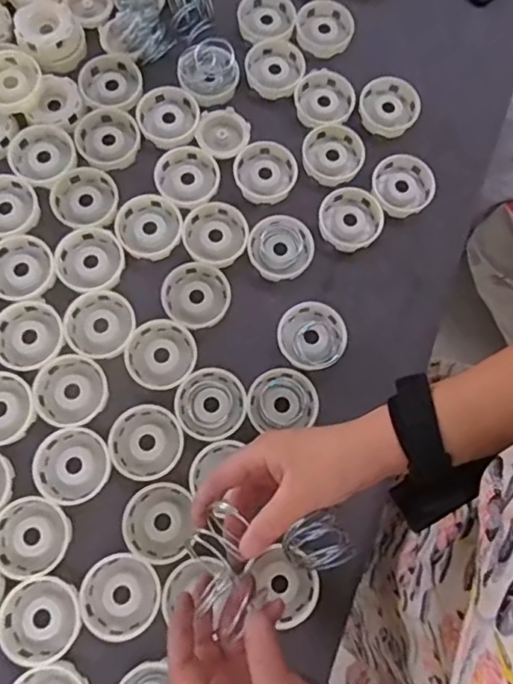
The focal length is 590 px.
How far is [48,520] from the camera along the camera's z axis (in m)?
0.502

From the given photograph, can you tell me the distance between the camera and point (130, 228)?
558 mm

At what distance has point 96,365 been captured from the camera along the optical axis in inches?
20.78

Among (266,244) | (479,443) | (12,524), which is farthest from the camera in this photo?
(266,244)

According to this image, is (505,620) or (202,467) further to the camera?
(202,467)

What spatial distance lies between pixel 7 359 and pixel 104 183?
0.185 meters

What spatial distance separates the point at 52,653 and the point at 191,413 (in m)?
0.211

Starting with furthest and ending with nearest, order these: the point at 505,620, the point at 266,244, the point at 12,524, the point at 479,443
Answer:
the point at 266,244 → the point at 12,524 → the point at 479,443 → the point at 505,620

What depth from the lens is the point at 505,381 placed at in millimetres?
344

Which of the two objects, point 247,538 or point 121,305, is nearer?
point 247,538

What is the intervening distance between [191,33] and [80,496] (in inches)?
17.66

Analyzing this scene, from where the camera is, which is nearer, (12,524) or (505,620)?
(505,620)

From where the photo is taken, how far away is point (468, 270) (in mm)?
1046

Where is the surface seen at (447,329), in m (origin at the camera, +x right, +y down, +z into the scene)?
(0.367, -0.024, 1.127)

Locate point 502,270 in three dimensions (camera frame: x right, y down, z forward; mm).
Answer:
(411, -119, 969)

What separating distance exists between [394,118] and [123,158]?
10.66 inches

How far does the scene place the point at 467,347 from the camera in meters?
1.120

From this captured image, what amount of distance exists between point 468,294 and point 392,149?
58.1 centimetres

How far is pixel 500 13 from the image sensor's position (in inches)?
22.86

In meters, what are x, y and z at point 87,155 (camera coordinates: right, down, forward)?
(-0.163, -0.181, 0.570)

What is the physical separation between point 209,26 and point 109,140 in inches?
6.10

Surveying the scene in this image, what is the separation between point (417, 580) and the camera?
0.470 m

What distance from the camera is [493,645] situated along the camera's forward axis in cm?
26.2
